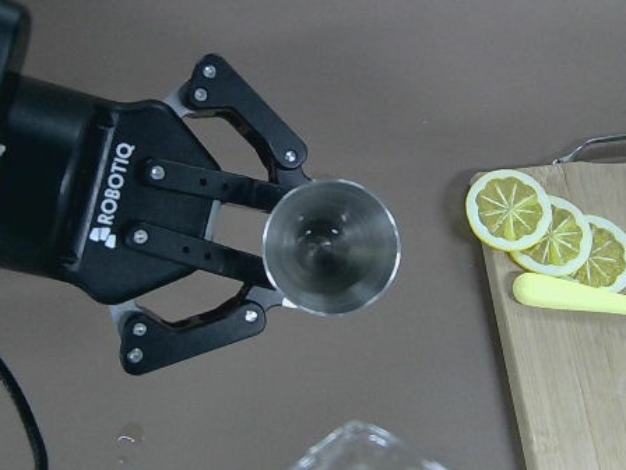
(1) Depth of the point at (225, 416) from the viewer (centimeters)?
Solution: 43.5 centimeters
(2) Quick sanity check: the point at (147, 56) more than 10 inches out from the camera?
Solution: yes
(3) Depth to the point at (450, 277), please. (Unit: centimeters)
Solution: 46.4 centimeters
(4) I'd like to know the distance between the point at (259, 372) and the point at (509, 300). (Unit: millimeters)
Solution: 177 millimeters
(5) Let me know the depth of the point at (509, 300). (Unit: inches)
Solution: 17.5 inches
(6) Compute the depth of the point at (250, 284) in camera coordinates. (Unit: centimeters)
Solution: 24.2 centimeters
